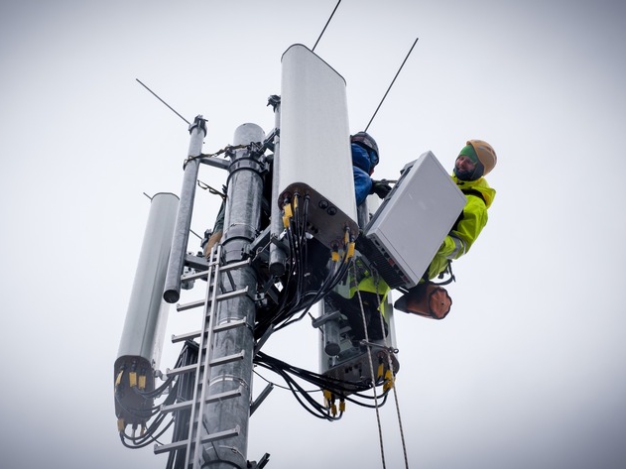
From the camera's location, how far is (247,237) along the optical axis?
525cm

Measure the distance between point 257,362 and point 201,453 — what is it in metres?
1.65

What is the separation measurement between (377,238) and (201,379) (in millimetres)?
1899

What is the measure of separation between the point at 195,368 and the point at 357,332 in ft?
7.34

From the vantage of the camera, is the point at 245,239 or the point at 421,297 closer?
the point at 245,239

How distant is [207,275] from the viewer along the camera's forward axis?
4868 millimetres

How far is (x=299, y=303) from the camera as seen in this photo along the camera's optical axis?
514 centimetres

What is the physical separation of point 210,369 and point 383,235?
1.80 metres

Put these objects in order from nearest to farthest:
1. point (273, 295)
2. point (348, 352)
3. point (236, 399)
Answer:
1. point (236, 399)
2. point (273, 295)
3. point (348, 352)

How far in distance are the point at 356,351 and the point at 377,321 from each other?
35 cm

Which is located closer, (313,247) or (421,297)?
(313,247)

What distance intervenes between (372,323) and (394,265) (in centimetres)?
92

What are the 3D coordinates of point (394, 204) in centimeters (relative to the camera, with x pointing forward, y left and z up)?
(555, -69, 25)

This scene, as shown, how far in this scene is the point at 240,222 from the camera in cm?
537

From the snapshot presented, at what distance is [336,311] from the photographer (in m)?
6.03

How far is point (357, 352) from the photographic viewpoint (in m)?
5.99

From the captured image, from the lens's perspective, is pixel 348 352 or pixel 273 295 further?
pixel 348 352

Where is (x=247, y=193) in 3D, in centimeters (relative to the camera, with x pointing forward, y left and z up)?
(559, 56, 35)

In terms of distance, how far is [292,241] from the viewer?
469 cm

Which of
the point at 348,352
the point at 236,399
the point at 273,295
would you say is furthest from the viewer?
the point at 348,352

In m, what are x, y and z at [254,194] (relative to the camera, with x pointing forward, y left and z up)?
(5.61, 0.50, 0.34)

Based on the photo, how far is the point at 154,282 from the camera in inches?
233

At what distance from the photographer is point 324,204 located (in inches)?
187
